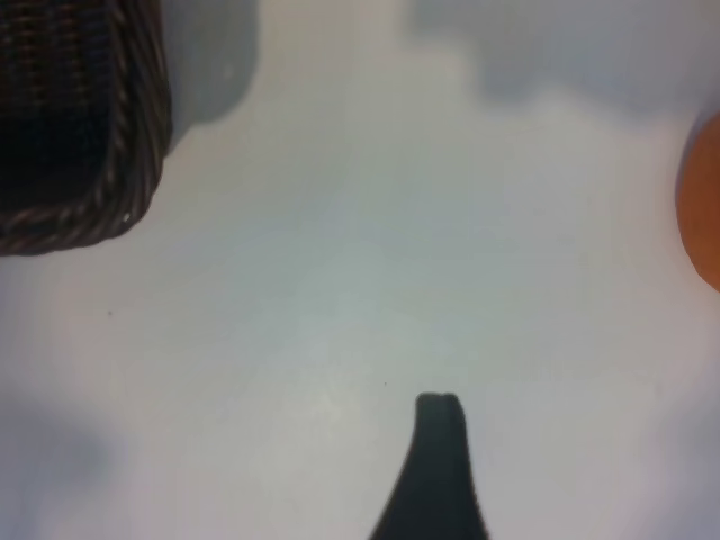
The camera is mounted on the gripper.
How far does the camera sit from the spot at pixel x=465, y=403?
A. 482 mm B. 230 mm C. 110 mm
B
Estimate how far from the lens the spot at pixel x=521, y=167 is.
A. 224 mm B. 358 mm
A
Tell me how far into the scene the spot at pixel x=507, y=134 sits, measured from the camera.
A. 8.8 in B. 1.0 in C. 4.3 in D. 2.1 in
A
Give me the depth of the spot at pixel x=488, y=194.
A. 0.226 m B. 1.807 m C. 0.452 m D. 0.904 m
A
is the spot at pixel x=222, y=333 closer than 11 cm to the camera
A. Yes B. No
B
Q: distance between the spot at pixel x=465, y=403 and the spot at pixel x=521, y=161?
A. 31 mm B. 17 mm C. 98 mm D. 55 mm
C
